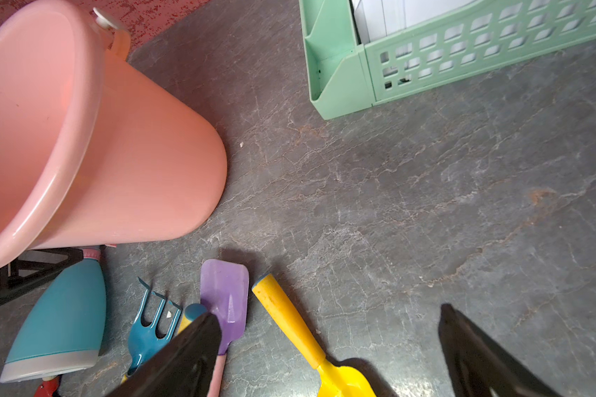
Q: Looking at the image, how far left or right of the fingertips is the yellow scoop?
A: right by 0.7in
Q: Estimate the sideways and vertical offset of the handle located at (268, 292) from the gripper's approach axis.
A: left by 2.5in; down by 4.6in
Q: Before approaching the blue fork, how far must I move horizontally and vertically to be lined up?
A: left by 9.9in; down by 9.2in
